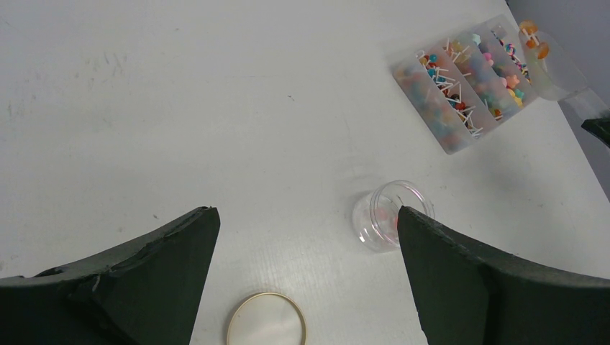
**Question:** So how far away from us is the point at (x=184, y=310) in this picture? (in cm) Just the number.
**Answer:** 11.2

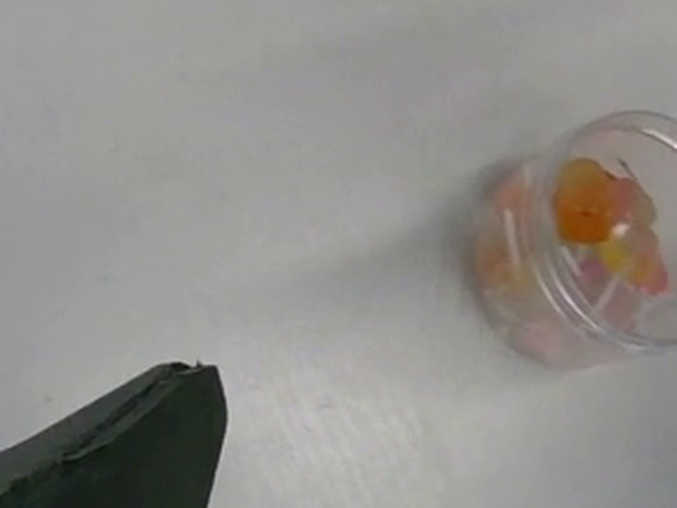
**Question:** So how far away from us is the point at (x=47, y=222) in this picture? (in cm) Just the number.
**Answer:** 32.4

